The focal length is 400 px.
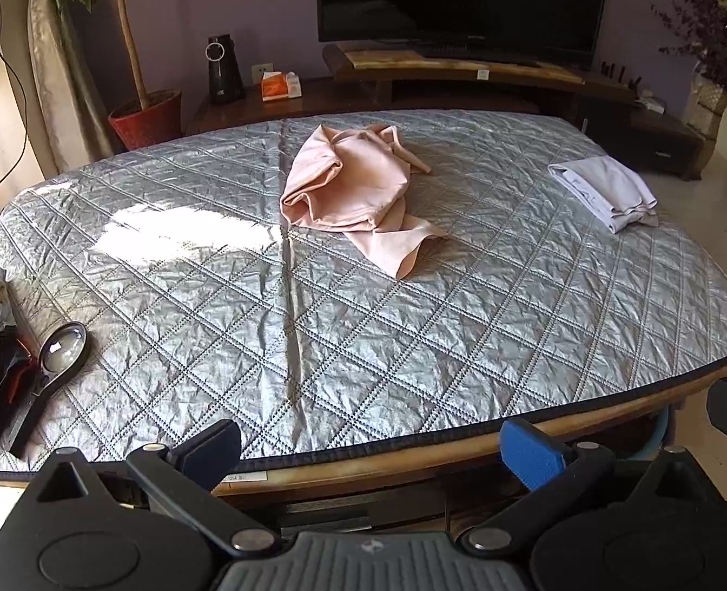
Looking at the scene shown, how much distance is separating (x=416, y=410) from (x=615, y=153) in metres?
1.637

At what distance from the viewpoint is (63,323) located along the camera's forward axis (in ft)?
1.226

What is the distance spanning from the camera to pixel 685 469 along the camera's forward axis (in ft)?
0.228

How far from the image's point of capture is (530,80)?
1.137 m

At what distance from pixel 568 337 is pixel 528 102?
119.3 centimetres

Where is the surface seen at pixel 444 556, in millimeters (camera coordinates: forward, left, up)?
(53, -13, -41)

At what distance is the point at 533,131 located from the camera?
0.709 metres

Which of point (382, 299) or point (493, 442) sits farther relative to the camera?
point (382, 299)

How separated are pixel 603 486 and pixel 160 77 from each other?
67.64 inches

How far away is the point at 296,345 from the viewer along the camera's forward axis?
35.1 centimetres

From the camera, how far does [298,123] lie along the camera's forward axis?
2.311 ft

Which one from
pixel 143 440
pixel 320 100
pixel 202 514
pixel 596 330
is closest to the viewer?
pixel 202 514

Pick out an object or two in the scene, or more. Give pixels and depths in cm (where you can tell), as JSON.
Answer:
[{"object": "folded pale lilac garment", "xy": [607, 190], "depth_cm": 50.5}, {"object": "potted tree", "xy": [141, 112], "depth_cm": 97.2}, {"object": "magnifying glass", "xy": [57, 358]}, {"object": "silver quilted table", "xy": [427, 349], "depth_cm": 34.8}, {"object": "crumpled pink garment", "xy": [355, 190], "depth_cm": 47.3}]

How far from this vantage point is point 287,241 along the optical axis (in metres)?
0.454

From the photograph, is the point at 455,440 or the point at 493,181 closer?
the point at 455,440

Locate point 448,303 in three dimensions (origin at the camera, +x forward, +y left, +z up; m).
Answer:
(0.387, -0.083, -0.008)

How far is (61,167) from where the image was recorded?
3.472 feet

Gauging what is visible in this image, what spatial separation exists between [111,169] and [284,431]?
0.642m
